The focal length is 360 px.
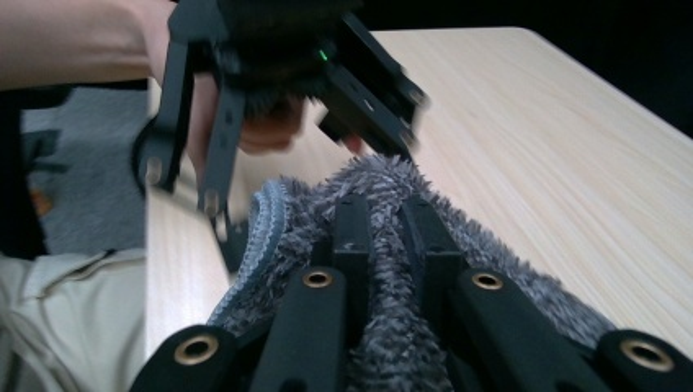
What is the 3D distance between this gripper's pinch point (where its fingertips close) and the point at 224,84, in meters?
0.08

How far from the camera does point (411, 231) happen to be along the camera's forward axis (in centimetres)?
8.2

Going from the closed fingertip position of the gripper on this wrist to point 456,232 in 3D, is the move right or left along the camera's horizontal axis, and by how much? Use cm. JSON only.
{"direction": "right", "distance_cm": 2.1}

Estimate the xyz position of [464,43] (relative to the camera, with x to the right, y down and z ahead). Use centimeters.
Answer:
(18.6, -23.9, 55.4)

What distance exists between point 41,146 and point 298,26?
1539mm

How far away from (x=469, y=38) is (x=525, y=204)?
1.188 feet

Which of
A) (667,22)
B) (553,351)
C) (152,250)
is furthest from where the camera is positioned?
(667,22)

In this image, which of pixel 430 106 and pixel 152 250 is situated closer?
pixel 152 250

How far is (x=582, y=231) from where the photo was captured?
0.31 m

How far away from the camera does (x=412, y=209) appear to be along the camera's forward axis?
0.298 feet

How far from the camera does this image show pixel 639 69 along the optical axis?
4.174 feet

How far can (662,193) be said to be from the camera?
0.35 meters

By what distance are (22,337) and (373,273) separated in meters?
0.35

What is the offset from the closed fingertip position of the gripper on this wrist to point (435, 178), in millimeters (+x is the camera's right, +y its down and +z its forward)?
(75, -23, 221)

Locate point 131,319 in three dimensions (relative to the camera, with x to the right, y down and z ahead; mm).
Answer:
(-181, 104, 298)

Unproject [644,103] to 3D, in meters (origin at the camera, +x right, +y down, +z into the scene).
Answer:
(1.124, -0.347, 1.327)

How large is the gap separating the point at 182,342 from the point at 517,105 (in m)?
0.48

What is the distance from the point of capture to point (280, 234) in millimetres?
89

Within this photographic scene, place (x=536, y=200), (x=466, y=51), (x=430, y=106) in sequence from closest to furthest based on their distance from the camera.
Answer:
(x=536, y=200) → (x=430, y=106) → (x=466, y=51)

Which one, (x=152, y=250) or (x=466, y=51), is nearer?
(x=152, y=250)

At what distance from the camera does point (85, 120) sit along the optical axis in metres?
1.38

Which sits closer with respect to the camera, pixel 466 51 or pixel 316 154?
pixel 316 154

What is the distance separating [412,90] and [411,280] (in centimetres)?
12.2

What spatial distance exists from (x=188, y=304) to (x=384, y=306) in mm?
193

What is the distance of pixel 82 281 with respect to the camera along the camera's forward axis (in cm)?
31.3

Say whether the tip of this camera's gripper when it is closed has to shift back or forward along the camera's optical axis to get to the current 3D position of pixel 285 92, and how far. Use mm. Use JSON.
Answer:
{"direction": "forward", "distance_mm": 48}

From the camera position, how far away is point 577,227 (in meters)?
0.31
